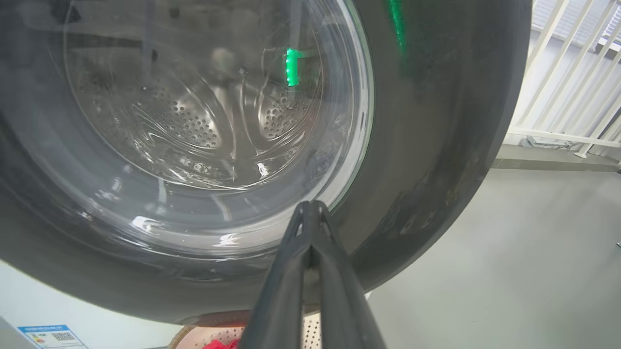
Estimate the real-world distance between the surface at (493, 275) and the surface at (511, 274). Round it. Tell me briefly. -> 8 cm
How far from the camera would you say the surface at (489, 278) is? Round it. Answer in a sentence. -> The depth is 80 cm.
At what distance from the camera does the surface at (511, 308) appear? Round it. Answer in a sentence. -> I'd say 71 cm.
Which has the larger depth value, the surface at (493, 275) or the surface at (458, 240)? Tell me briefly. -> Looks like the surface at (458, 240).
How much more depth does the surface at (558, 299) have than the surface at (539, 326)? Round it. Tell me briefly. -> 11 cm farther.
Quick one: depth of the surface at (511, 274)? Round it. Tell me briefly. -> Approximately 83 cm.
Please compute the straight-line distance between the surface at (558, 299) and the surface at (458, 240). Round it. Tell me briefly. -> Just about 35 cm.
